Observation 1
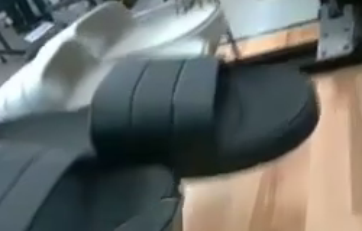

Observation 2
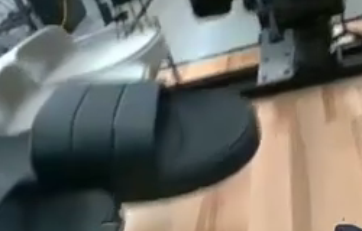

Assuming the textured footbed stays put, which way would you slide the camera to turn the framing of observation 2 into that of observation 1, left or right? Left.
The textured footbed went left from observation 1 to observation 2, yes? Yes.
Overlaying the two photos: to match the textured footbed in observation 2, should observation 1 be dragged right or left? Left.
